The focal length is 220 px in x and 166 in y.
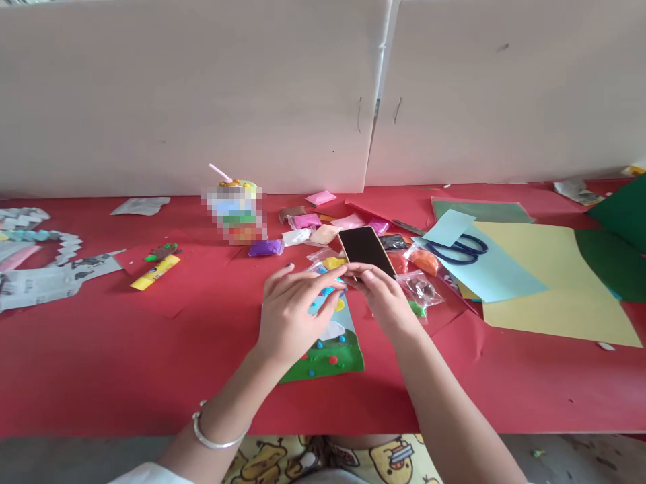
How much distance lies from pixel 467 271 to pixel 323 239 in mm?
284

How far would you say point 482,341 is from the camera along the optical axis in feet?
1.038

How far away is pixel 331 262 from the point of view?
418 mm

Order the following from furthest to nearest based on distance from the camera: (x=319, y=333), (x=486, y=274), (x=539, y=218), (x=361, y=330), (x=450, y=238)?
(x=539, y=218) → (x=450, y=238) → (x=486, y=274) → (x=361, y=330) → (x=319, y=333)

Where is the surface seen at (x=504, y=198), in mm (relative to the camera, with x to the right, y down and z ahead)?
(470, -151, 553)

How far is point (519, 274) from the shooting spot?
37.8 cm

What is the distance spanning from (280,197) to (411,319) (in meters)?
0.499

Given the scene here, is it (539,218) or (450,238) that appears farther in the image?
(539,218)

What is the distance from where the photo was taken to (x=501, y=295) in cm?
34.6

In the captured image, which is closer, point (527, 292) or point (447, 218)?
point (527, 292)

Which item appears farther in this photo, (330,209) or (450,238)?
(330,209)

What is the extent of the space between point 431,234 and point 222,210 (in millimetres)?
427

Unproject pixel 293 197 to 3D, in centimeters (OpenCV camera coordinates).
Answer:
(-7.9, -16.1, 59.4)

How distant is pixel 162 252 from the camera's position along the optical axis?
19.50 inches

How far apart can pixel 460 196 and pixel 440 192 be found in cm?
4.9

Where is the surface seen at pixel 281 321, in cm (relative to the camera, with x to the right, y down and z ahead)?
(-3.8, 9.6, 20.0)

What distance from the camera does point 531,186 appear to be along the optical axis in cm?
59.0

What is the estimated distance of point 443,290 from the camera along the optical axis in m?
0.375

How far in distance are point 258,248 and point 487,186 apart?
2.140 feet

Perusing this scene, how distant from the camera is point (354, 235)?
1.504 feet

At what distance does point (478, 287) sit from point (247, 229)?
0.469 metres

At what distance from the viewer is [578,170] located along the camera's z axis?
602 millimetres

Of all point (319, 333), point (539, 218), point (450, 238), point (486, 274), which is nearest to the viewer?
point (319, 333)
